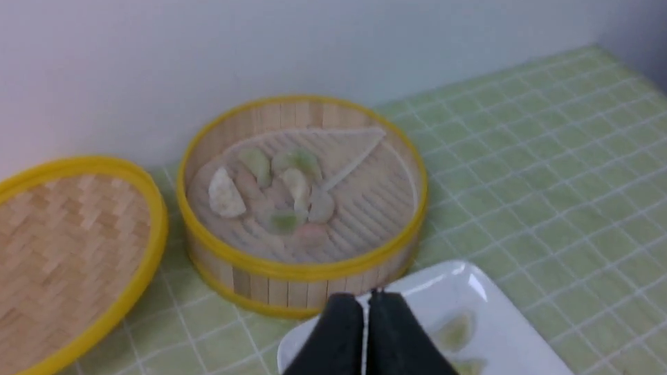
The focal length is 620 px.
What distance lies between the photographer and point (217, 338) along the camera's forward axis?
582mm

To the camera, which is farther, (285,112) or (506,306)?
(285,112)

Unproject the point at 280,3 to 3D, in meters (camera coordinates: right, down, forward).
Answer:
(-0.057, -0.199, 0.676)

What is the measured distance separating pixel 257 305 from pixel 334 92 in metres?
0.320

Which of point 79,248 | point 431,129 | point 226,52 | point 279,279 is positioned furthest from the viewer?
point 431,129

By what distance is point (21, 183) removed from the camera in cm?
66.4

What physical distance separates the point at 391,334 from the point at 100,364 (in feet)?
1.728

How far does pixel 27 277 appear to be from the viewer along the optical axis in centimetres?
60.1

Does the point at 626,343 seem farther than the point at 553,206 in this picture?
No

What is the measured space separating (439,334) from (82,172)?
0.400m

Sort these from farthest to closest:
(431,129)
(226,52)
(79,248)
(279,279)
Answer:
(431,129)
(226,52)
(79,248)
(279,279)

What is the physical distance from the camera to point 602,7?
0.946 m

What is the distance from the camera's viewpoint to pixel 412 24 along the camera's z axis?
2.581ft

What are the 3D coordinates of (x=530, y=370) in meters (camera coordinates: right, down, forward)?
(0.180, 0.168, 0.570)

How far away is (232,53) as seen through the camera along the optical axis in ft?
2.266

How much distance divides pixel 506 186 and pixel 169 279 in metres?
0.403

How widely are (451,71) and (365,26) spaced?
18.2 centimetres

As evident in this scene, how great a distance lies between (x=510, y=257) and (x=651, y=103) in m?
0.404

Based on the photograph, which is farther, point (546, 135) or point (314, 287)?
point (546, 135)

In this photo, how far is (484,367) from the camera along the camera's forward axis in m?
0.570

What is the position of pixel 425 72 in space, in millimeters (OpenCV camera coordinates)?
(126, -159, 855)

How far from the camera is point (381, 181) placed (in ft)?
2.280

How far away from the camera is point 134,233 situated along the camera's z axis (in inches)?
23.13
